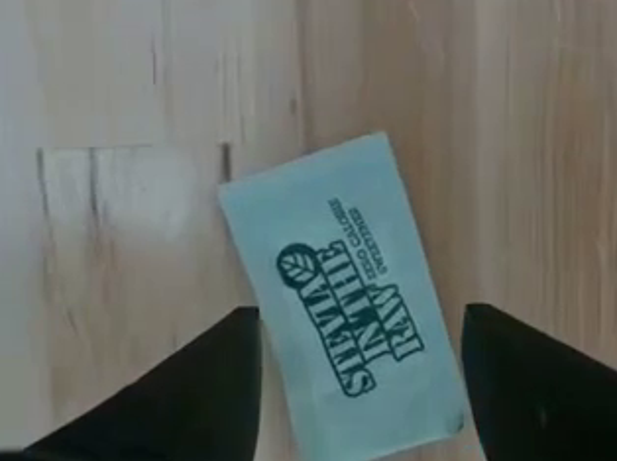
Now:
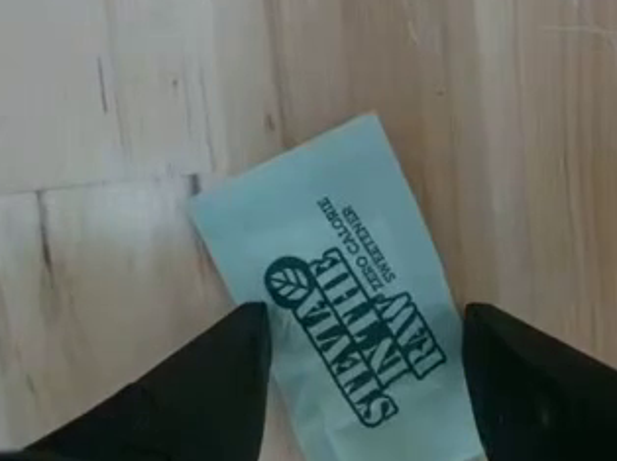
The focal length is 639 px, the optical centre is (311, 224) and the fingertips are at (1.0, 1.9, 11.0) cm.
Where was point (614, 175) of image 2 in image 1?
[582, 174]
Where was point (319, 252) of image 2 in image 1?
[326, 242]
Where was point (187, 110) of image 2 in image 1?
[224, 89]
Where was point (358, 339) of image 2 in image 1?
[351, 320]
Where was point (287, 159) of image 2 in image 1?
[306, 163]
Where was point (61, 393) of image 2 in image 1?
[97, 327]
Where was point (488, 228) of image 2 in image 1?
[472, 213]
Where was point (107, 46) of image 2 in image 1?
[160, 27]
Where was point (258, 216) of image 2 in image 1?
[277, 208]
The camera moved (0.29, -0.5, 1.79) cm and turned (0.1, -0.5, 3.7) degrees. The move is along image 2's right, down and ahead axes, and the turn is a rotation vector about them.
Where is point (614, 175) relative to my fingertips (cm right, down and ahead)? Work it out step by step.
Same point in image 1: (582, 174)
Lens distortion: small
With the camera's turn undone = (582, 174) rotated by (-0.1, 0.5, -3.7) degrees = (585, 157)
Shift in x = 585 - 614 = -29 px
Pixels from centre = 585 - 311 = 274 px
Depth = (focal length × move right - pixels from centre × move ahead) / shift = (639 × 0.29 - 274 × 1.79) / (-29) = (185.31 - 490.46) / (-29) = -305.15 / (-29) = 10.5 cm
Right of the camera = (x - centre x) × depth / focal length = (614 - 311) × 10.5 / 639 = 5.0 cm
Down from the camera = (y - centre y) × depth / focal length = (175 - 224) × 10.5 / 639 = -0.8 cm
Offset = (right, down, depth) - fingertips = (5.0, -0.8, 10.5) - (1.0, 1.9, 11.0) = (4.0, -2.7, -0.5) cm
Would the fingertips close on that exact spot? no
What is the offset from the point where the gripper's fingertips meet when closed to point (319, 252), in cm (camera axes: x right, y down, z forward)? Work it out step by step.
Same point in image 1: (326, 242)
Lens distortion: small
With the camera's turn undone = (326, 242) rotated by (-0.1, 0.5, -3.7) degrees = (333, 242)
Shift in x = 333 - 319 = 14 px
Pixels from centre = 333 - 311 = 22 px
Depth = (focal length × move right - pixels from centre × move ahead) / shift = (639 × 0.29 - 22 × 1.79) / 14 = (185.31 - 39.38) / 14 = 145.93 / 14 = 10.4 cm
Right of the camera = (x - centre x) × depth / focal length = (319 - 311) × 10.4 / 639 = 0.1 cm
Down from the camera = (y - centre y) × depth / focal length = (252 - 224) × 10.4 / 639 = 0.5 cm
Offset = (right, down, depth) - fingertips = (0.1, 0.5, 10.4) - (1.0, 1.9, 11.0) = (-0.9, -1.4, -0.6) cm
Would the fingertips close on that exact spot? maybe
